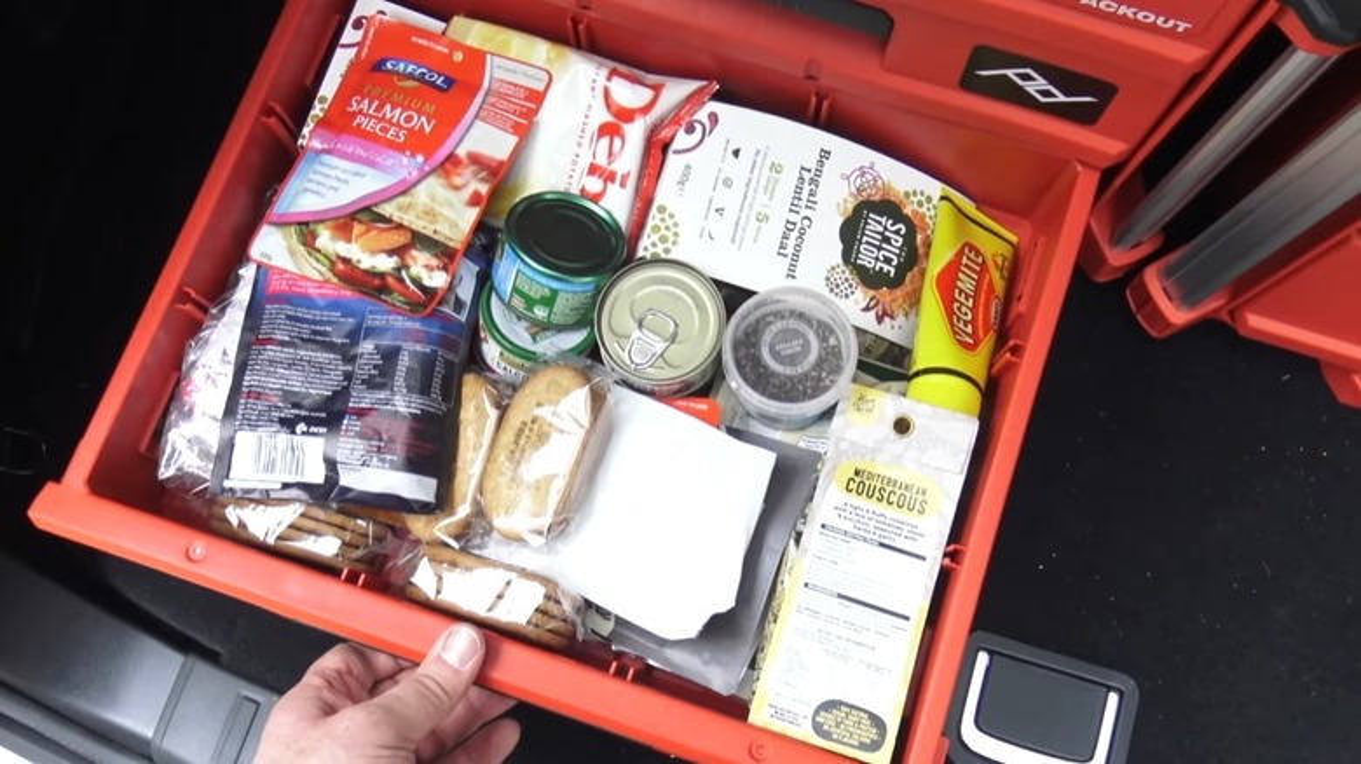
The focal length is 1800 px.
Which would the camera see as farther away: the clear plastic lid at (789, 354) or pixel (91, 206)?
pixel (91, 206)
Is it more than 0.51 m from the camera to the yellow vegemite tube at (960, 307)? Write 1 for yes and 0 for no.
1
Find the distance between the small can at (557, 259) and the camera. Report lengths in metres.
0.885 m
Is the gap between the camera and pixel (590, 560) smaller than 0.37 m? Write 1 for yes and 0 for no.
0
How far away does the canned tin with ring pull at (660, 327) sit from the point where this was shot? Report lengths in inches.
35.6 in
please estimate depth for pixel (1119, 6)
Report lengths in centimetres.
83.2 cm
